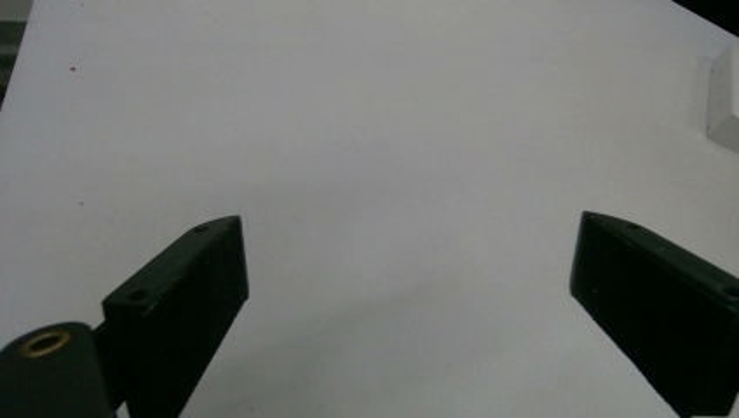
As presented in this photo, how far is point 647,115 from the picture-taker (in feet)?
1.01

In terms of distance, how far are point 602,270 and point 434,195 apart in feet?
0.37

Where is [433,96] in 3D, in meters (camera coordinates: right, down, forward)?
(0.044, -0.078, 0.261)

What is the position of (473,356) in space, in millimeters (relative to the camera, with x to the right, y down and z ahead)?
(39, 56, 143)

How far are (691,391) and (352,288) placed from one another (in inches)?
4.23

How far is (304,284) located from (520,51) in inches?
12.02

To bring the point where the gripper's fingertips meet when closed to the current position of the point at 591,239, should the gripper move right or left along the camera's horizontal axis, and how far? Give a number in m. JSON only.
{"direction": "right", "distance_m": 0.043}

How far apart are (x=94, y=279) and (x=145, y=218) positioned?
0.099 feet

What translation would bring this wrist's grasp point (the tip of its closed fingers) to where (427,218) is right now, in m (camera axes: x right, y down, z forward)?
(0.019, -0.003, 0.072)

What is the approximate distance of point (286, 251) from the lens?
0.16 metres

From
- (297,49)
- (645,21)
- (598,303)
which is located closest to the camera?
(598,303)

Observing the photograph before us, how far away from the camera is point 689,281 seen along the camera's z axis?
0.211ft

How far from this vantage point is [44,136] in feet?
0.56

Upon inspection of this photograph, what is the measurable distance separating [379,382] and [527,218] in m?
0.12

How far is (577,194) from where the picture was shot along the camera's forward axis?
0.724 feet

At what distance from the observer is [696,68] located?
403 millimetres

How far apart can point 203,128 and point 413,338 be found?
0.484 ft

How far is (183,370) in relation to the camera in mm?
70

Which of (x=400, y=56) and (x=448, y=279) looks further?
(x=400, y=56)

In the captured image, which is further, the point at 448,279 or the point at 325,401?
the point at 448,279

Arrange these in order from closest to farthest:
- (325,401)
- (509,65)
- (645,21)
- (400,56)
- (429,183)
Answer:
(325,401) < (429,183) < (400,56) < (509,65) < (645,21)

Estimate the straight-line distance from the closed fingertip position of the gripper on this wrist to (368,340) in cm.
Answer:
4.9

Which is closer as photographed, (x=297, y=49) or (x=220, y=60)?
(x=220, y=60)

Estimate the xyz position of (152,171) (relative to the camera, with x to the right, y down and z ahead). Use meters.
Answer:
(-0.099, -0.017, 0.171)

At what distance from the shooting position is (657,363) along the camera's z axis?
0.07m

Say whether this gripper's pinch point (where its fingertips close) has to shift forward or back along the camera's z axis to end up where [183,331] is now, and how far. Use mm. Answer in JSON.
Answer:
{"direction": "back", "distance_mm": 44}

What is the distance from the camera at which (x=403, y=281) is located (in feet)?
0.52
